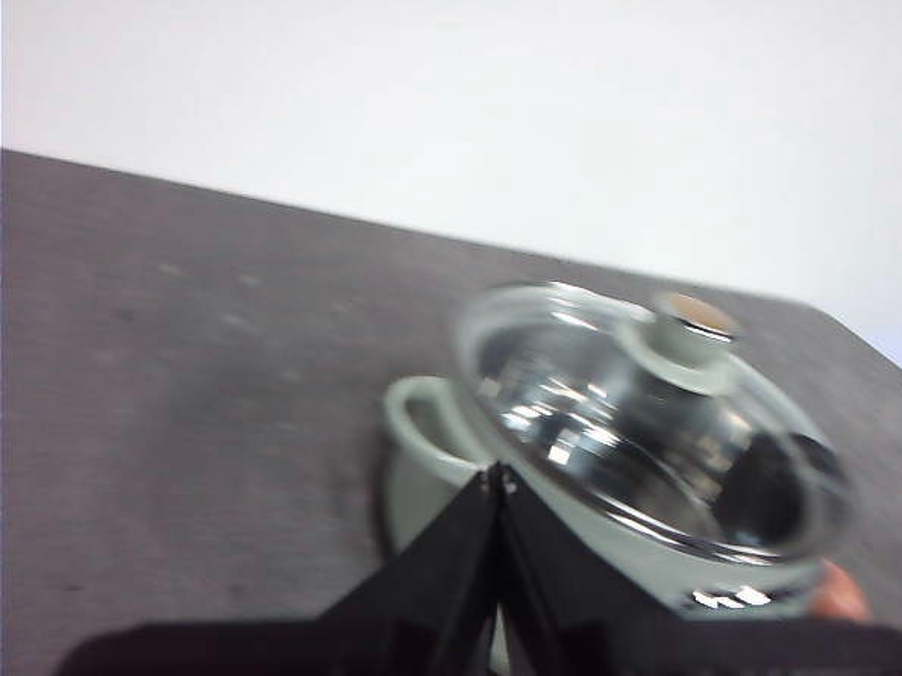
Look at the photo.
From the hand's current position, the pot at column 441, row 441 is to the left.
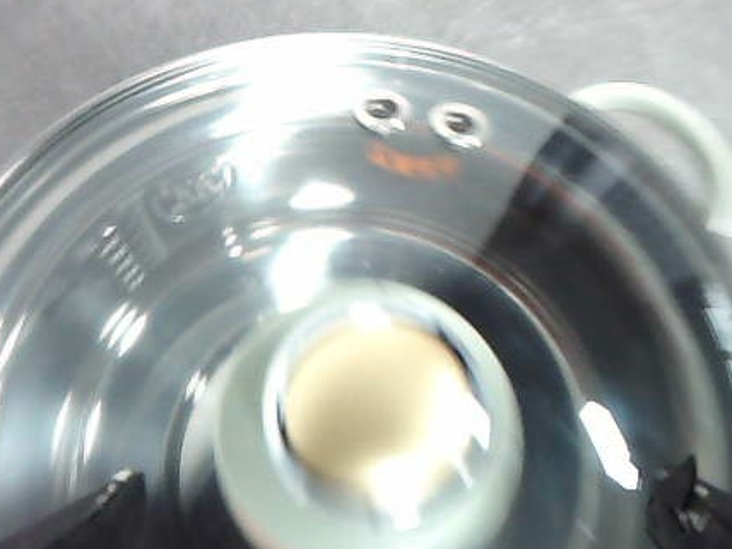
From the hand's current position, the lid at column 183, row 235 is to the left.
